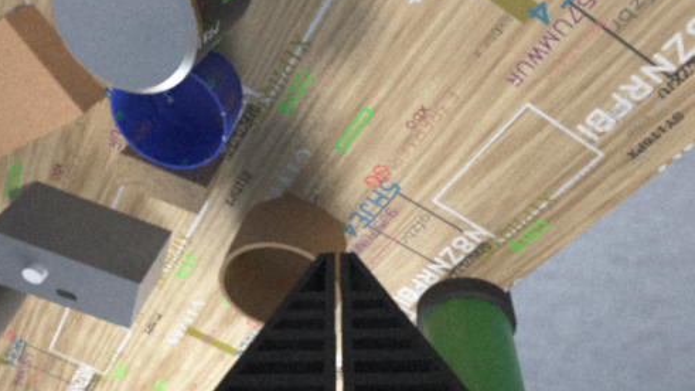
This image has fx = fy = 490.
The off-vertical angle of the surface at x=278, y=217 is 1 deg.
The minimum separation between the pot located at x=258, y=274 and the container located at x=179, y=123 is 0.070 metres.
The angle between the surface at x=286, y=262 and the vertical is 90 deg.
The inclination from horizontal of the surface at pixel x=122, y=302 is 0 deg.
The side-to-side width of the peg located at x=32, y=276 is 0.016 metres.
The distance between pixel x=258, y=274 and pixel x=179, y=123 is 0.158 metres.
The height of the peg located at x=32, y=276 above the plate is 0.008 metres.
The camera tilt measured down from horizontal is 53 deg.
